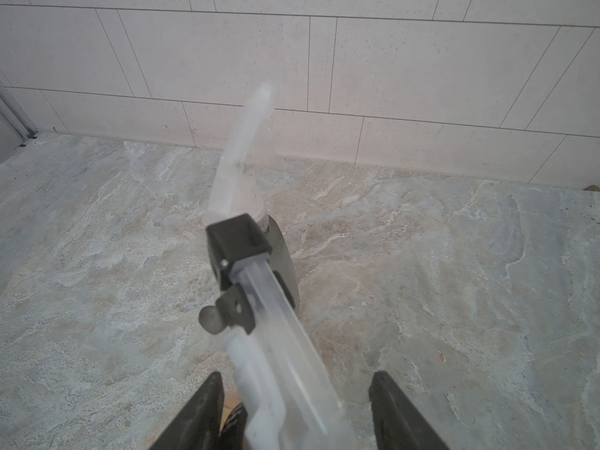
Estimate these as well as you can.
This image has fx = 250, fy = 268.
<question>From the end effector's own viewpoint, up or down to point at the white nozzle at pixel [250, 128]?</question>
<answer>up</answer>
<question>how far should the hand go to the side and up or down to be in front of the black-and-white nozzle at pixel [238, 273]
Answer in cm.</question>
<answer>left 2.7 centimeters and up 2.4 centimeters</answer>
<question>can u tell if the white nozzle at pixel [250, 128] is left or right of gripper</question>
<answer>left</answer>
